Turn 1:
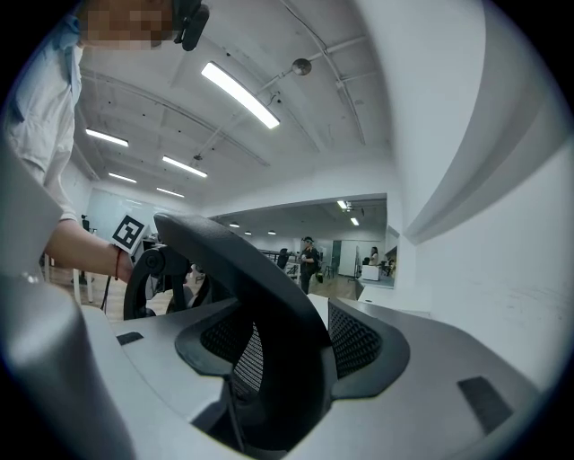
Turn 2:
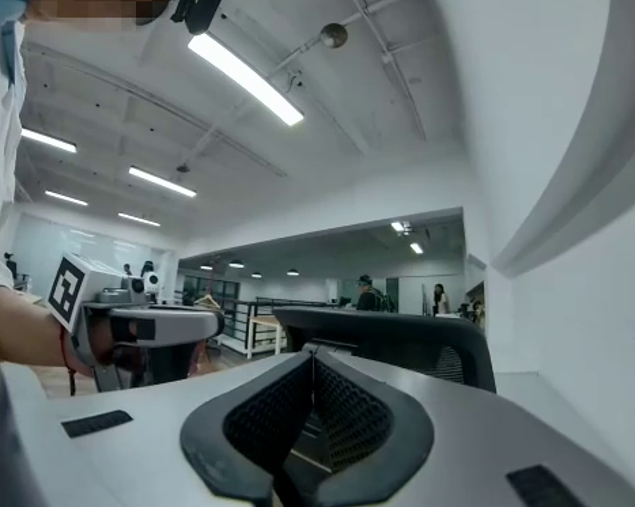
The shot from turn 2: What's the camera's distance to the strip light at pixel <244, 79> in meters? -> The depth is 1.31 meters.
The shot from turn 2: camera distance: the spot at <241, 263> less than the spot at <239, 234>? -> no
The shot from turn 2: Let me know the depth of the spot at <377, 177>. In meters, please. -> Roughly 2.51 meters.
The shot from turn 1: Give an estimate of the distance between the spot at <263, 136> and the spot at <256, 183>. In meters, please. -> That's roughly 1.38 meters.
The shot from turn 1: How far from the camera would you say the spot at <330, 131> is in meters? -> I'd say 2.05 meters.
